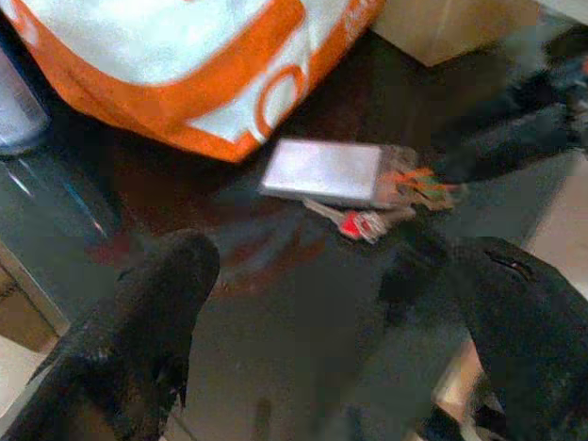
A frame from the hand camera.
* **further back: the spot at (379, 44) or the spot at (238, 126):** the spot at (379, 44)
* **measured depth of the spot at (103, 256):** 26.7cm
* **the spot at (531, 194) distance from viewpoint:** 28.3cm
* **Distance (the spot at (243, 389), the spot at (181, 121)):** 17.2cm
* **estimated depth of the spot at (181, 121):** 25.2cm
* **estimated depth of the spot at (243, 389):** 21.9cm
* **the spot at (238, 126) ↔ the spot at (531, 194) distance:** 22.3cm
